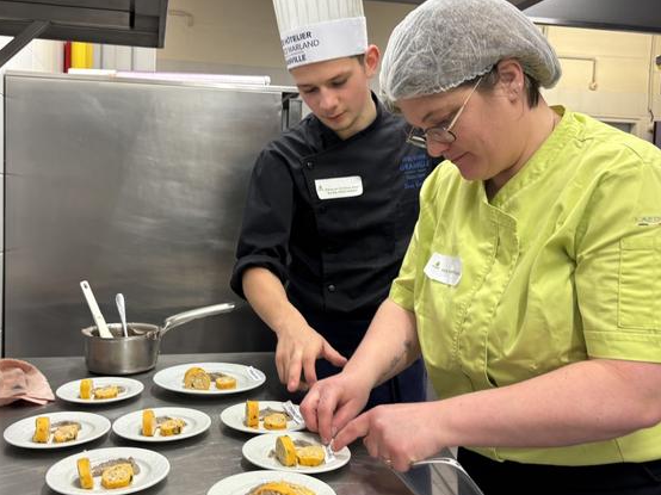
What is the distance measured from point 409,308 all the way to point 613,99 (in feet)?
17.1

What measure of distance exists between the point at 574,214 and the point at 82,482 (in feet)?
2.44

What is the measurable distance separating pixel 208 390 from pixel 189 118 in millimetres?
919

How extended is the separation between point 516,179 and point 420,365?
87 centimetres

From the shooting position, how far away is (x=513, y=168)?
103 cm

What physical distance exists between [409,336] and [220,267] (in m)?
0.90

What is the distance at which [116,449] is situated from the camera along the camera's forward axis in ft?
3.34

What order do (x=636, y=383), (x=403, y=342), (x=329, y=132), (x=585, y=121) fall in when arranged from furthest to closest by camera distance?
(x=329, y=132)
(x=403, y=342)
(x=585, y=121)
(x=636, y=383)

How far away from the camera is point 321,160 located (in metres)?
1.70

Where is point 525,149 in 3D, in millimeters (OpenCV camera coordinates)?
(287, -145, 1008)

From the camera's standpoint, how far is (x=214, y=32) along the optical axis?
4.66 metres

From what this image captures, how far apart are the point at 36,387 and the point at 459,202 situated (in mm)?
877

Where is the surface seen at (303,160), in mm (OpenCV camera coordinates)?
(-69, -220, 1691)

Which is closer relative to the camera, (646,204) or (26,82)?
(646,204)

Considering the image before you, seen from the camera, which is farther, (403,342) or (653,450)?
(403,342)

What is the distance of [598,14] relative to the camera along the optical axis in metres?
1.92

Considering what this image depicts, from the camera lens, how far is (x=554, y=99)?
565 cm

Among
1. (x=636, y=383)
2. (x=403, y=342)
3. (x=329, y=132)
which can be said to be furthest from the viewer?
(x=329, y=132)

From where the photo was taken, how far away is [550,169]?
3.23 feet

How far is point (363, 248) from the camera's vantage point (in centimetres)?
170

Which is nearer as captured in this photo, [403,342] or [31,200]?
[403,342]

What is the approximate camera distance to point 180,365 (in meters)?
1.51

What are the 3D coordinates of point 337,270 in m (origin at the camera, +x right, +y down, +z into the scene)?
(0.02, 0.06, 1.68)
